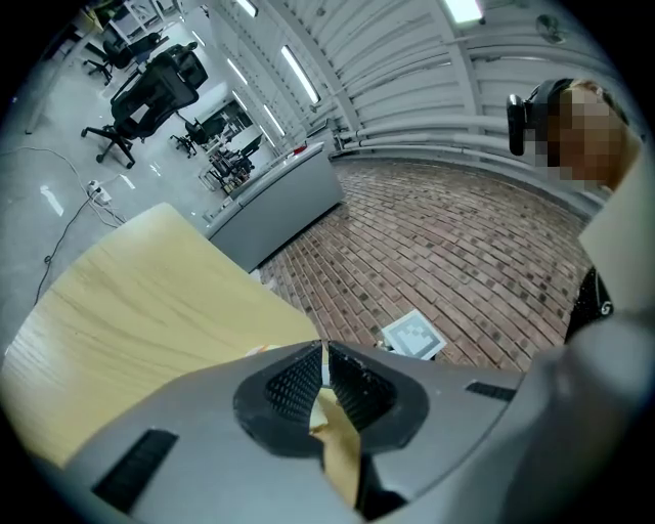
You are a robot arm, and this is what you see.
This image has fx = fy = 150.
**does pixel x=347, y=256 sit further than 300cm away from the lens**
no

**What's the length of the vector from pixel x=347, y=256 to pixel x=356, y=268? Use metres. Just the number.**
0.141

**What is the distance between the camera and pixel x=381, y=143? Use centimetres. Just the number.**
183.0

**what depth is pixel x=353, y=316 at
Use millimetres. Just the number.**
774

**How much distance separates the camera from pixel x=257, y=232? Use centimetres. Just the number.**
133.9

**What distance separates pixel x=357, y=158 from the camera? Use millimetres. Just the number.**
2558

